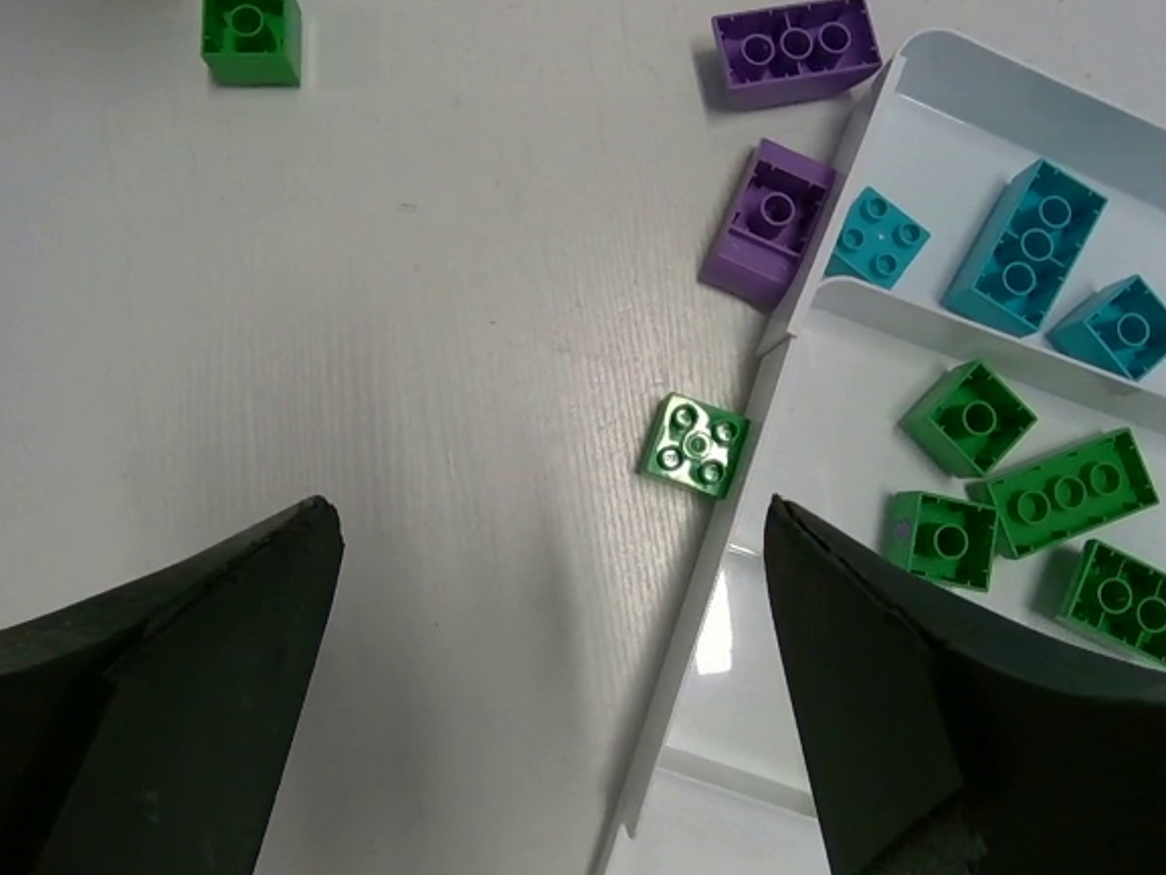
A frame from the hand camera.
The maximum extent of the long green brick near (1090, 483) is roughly 6.2 cm.
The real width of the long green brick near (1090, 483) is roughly 3.2 cm.
